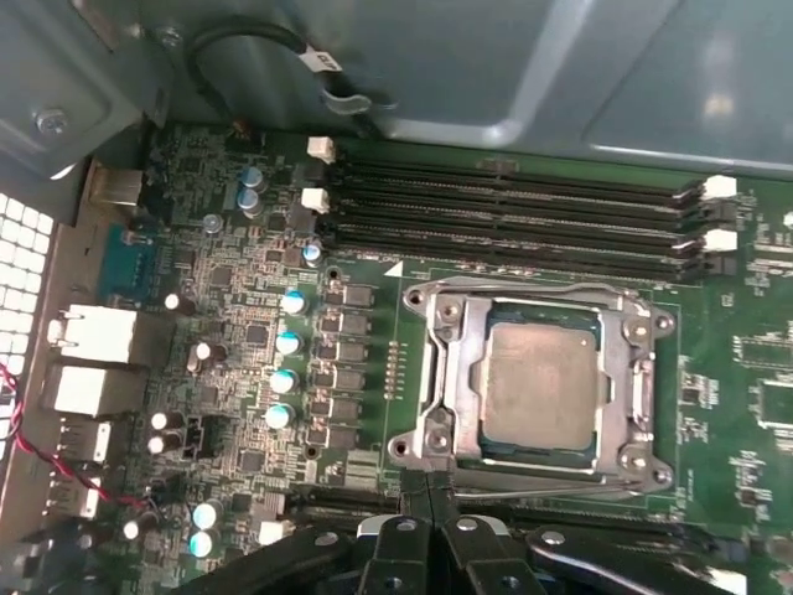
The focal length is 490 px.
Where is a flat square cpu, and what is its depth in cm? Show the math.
Location: (540, 389)
Edges: (534, 448), (542, 324)
Span in the image = sqrt((542 - 534)**2 + (448 - 324)**2) = 124 px
Real span ~ 4.4 cm
Distance from the camera = focal length * real span / span in the image = 490 * 4.4 / 124 = 17.4 cm
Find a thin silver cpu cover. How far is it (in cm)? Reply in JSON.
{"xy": [454, 372], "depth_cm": 17.6}
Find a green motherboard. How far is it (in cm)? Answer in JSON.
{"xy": [372, 267], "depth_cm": 18.9}
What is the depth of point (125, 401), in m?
0.17
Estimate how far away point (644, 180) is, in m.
0.19
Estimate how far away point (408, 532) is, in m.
0.10
